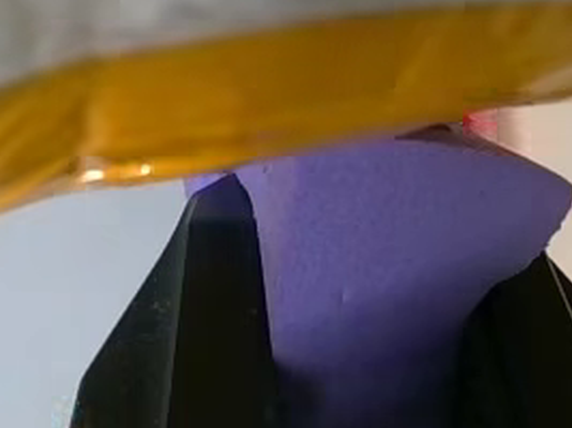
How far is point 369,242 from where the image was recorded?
6.8 cm

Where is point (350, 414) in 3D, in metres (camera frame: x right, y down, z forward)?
(0.005, 0.017, 0.074)

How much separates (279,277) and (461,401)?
0.065 ft

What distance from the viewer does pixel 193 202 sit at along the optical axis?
0.077 meters

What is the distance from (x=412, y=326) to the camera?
2.82 inches

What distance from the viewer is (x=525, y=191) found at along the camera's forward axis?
69 mm

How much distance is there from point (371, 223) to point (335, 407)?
0.017 metres

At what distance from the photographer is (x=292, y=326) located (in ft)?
0.231

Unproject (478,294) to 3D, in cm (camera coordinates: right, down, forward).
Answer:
(1.6, 0.7, 7.2)

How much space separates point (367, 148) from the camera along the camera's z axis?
6.6 cm

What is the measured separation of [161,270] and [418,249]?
0.070 feet

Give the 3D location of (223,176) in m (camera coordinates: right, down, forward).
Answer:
(-0.006, -0.004, 0.078)

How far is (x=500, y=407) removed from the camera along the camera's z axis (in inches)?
2.67

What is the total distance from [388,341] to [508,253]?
1.2 centimetres

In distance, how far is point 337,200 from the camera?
6.7cm

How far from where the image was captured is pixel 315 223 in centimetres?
6.8
